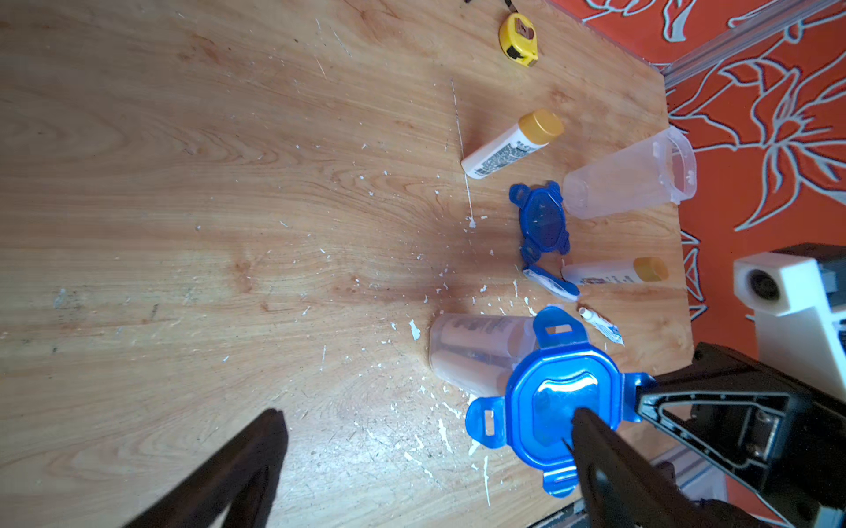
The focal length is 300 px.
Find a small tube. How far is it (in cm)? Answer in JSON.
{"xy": [539, 127], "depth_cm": 26.7}
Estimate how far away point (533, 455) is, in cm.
17.6
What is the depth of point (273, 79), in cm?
27.3
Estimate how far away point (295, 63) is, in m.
0.284
